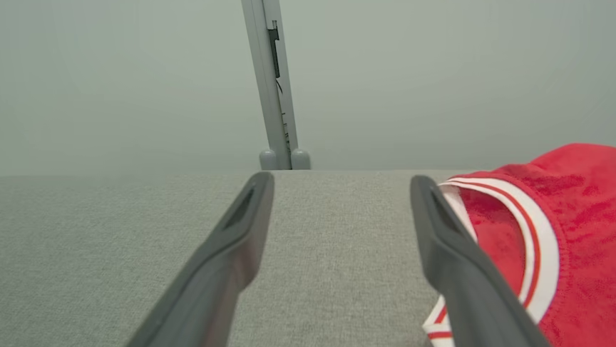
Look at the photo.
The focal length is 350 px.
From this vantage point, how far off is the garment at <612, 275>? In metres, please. 0.163 meters
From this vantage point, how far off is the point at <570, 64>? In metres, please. 0.547 meters
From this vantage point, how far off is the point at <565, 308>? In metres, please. 0.165 meters
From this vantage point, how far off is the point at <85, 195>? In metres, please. 0.449 meters
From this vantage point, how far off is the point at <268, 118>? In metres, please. 0.730 meters
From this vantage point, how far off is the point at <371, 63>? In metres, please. 0.627 meters
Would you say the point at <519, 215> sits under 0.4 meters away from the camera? yes
